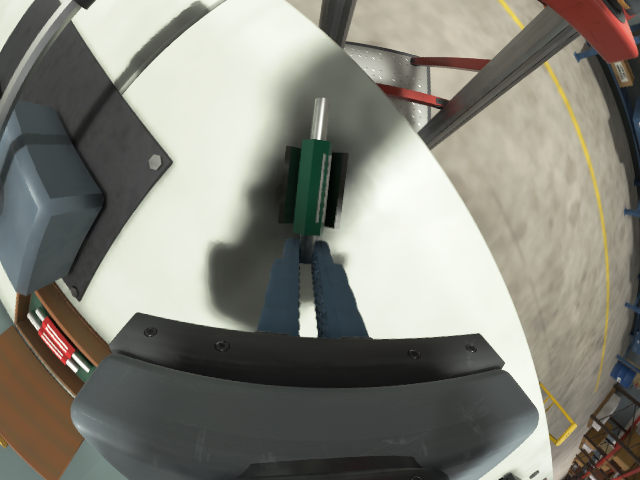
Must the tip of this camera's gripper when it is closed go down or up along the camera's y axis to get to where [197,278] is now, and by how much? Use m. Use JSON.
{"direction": "down", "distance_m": 0.029}

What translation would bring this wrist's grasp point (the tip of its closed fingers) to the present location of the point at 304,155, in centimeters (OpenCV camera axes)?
(0.0, -7.2, -2.8)

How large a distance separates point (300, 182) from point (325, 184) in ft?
0.061

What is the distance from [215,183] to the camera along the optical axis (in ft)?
0.729

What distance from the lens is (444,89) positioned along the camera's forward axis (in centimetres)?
102.0

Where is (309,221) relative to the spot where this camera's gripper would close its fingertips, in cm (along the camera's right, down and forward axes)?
(0.4, -2.4, -2.4)

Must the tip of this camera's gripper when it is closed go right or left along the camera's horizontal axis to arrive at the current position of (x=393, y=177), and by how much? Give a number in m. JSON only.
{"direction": "right", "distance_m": 0.083}

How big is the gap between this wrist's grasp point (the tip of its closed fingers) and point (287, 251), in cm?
3.7

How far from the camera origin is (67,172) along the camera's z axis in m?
0.156

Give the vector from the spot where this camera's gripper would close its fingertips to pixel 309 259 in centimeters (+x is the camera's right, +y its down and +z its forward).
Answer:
(0.4, 0.4, -1.3)

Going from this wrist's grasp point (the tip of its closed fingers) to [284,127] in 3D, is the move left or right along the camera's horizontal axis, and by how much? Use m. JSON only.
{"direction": "left", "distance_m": 0.021}

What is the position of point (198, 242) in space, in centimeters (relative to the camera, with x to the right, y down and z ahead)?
(-11.9, 0.2, 23.2)

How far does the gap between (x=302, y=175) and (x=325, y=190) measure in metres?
0.020

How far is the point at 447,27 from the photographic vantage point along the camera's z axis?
939 mm

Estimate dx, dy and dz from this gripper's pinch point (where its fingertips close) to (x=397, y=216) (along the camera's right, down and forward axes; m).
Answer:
(0.088, -0.034, 0.036)

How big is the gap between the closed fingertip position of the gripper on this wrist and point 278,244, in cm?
4.2

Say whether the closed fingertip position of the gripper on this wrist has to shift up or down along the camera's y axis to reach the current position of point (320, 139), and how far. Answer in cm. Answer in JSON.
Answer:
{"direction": "up", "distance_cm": 8.5}

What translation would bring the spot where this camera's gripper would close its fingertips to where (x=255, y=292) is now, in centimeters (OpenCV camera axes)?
(-5.3, 4.2, 4.0)

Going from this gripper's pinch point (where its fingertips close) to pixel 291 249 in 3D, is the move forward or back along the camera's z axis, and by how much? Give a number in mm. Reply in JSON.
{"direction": "back", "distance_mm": 31}

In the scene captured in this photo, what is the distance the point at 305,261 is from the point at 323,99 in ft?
0.408
